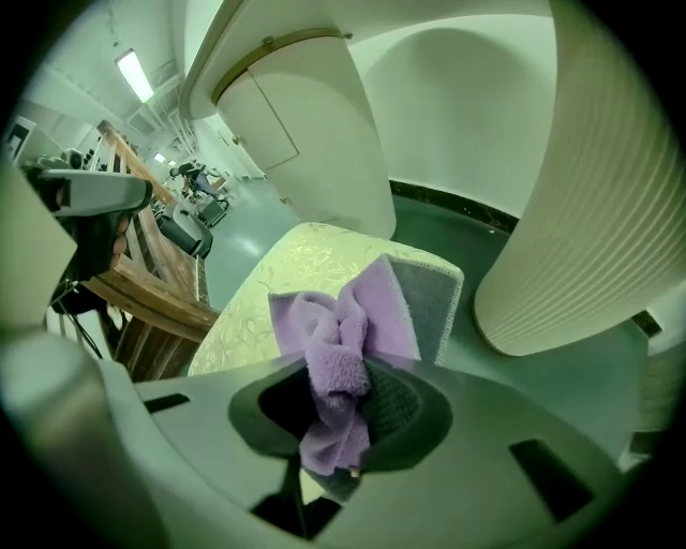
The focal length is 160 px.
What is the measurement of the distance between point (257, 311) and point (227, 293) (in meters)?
1.111

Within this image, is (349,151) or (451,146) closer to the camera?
(349,151)

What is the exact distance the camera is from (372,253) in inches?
6.38

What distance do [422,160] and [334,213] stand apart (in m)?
0.489

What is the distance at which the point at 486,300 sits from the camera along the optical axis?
1.215ft

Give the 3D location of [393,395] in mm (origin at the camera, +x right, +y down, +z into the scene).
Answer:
(25, 58, 65)

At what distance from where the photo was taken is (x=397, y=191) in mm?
816

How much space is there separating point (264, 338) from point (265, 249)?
3.615 ft

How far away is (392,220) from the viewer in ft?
2.117

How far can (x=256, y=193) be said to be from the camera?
6.508ft

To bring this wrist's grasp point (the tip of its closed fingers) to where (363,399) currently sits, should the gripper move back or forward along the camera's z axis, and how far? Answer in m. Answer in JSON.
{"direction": "back", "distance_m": 0.027}

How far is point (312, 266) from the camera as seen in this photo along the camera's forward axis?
0.182 m

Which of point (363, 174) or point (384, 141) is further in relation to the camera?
point (384, 141)

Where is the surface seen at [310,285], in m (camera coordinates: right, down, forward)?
(-0.034, 0.013, 0.168)

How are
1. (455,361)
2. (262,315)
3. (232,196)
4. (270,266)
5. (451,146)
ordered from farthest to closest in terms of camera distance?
(232,196) → (451,146) → (455,361) → (270,266) → (262,315)

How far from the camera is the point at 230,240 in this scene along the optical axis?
1.483 m

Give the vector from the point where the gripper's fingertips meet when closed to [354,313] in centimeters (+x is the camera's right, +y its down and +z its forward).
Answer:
(1.5, -2.5, 0.1)

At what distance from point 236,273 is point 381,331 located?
4.249ft

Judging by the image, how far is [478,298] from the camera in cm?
41.4

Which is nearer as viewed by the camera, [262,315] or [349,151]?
[262,315]

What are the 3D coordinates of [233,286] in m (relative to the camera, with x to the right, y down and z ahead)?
(-0.782, 0.099, 1.029)

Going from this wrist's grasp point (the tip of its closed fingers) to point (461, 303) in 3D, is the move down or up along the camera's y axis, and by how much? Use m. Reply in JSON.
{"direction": "down", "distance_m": 0.052}

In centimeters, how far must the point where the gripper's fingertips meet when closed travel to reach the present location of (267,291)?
12.2

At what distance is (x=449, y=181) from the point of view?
1.856ft

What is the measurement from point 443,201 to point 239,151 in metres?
2.975

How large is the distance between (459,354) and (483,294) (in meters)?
0.196

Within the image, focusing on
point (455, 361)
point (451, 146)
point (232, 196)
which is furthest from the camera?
point (232, 196)
